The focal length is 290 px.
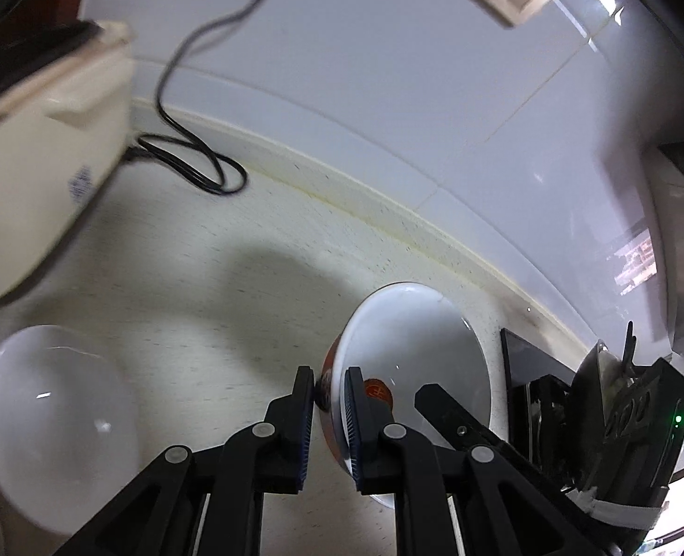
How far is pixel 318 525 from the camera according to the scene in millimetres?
169

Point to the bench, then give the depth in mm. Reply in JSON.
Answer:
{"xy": [203, 314], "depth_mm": 217}

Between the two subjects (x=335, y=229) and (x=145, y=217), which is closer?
(x=145, y=217)

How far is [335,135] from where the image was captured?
0.282 metres

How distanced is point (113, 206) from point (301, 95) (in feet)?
0.716

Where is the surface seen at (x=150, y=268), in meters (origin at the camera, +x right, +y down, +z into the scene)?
(-0.166, -0.011, 0.210)

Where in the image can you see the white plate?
(53, 422)

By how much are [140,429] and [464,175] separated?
16.43 inches

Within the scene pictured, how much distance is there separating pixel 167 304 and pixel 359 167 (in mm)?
245

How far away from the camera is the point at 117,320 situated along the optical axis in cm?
17.4

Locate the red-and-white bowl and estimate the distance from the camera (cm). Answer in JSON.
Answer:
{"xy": [408, 361], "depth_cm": 17.1}

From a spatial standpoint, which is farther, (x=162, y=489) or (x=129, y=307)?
(x=129, y=307)

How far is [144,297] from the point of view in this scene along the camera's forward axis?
0.196m

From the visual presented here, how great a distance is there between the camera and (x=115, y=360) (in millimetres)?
159

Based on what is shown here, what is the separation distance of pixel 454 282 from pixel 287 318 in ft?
0.925

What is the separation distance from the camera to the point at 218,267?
24.5cm

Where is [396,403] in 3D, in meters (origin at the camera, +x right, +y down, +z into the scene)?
(0.036, 0.080, 0.170)

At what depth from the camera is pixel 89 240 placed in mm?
184

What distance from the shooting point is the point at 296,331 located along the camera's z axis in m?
0.255

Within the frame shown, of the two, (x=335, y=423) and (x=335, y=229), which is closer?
(x=335, y=423)
